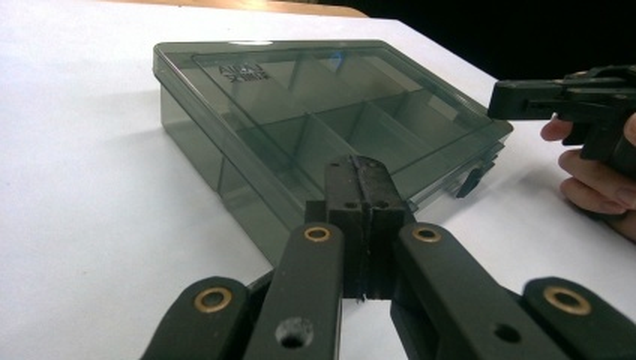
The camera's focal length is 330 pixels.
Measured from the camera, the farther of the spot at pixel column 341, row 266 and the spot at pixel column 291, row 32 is the spot at pixel column 291, row 32.
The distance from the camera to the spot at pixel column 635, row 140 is 197 millimetres.
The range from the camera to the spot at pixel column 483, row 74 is 486 millimetres.
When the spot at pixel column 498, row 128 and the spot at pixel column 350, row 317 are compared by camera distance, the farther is the spot at pixel column 498, row 128.
